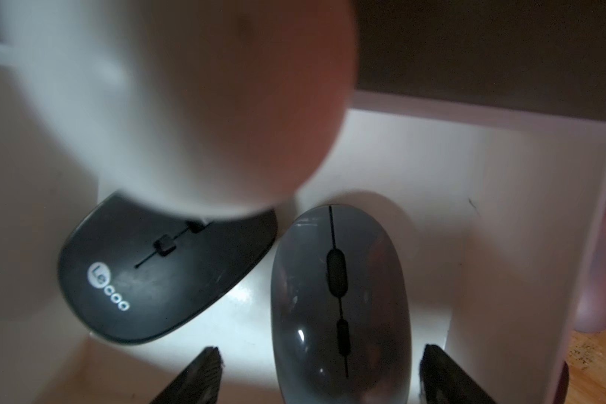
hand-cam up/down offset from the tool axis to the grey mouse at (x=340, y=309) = up by 1.4 cm
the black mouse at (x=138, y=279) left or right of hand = left
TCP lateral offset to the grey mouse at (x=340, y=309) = right by 0.6 cm
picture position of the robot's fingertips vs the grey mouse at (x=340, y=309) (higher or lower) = lower
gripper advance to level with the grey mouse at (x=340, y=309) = 1.1 cm
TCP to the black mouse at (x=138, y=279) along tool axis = 1.5 cm
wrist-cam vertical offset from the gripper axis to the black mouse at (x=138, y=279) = up by 2.4 cm
